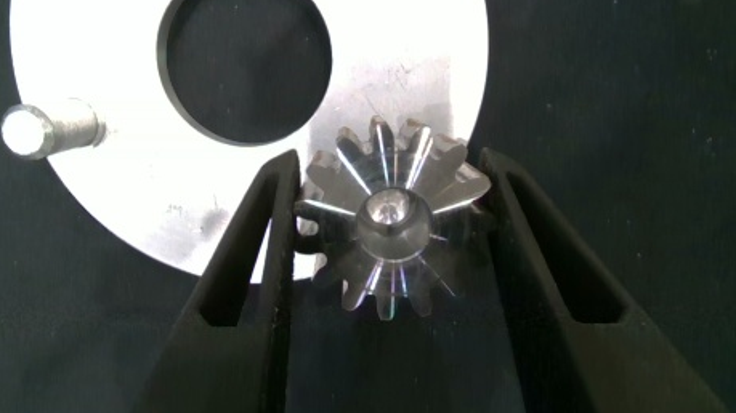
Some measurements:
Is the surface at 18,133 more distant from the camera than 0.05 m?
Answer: yep
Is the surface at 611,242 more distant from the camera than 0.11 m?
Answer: yep
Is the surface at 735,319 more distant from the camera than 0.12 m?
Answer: yep
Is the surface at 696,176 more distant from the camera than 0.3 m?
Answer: nope
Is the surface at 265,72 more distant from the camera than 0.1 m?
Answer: yep
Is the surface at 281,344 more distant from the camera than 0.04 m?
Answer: yep
